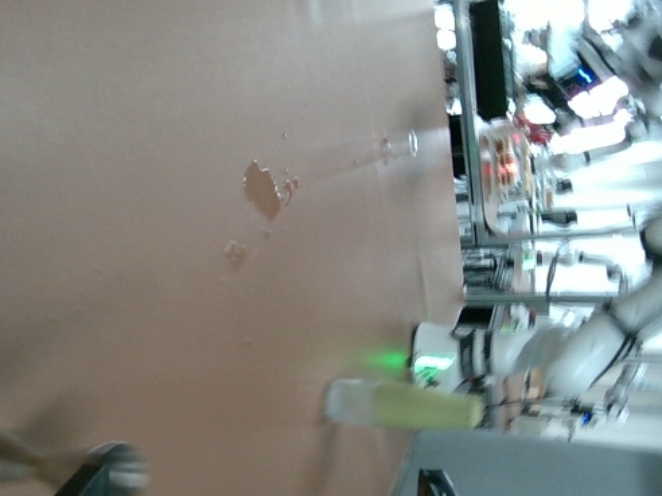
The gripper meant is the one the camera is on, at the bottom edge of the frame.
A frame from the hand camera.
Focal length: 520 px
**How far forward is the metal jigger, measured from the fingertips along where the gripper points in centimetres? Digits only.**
19.7

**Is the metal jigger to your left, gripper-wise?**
yes

